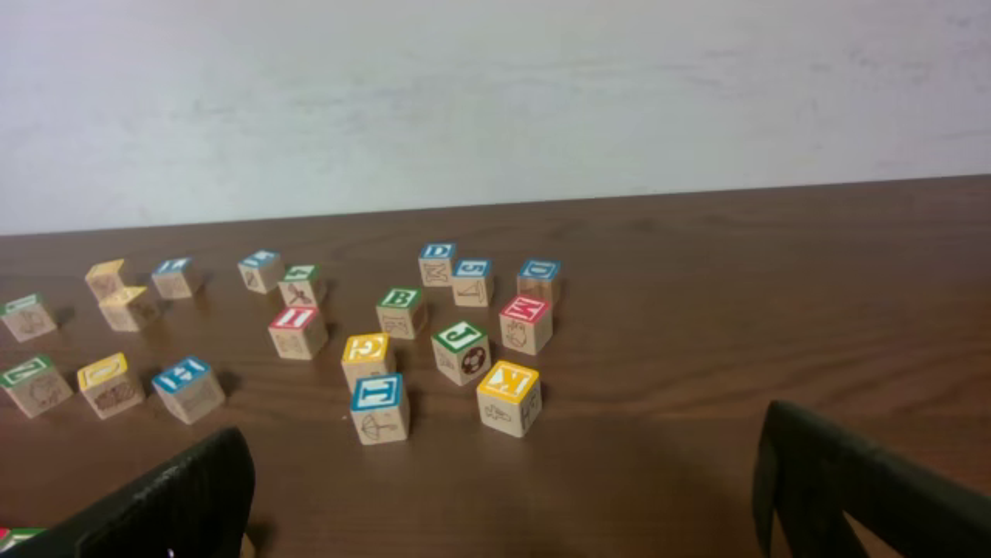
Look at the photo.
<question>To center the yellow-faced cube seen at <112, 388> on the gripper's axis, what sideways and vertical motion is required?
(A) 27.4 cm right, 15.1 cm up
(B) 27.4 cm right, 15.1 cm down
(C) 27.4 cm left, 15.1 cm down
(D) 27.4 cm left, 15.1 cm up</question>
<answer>(C) 27.4 cm left, 15.1 cm down</answer>
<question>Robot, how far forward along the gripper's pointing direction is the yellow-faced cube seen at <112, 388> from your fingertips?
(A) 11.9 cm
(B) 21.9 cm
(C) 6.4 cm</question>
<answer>(B) 21.9 cm</answer>
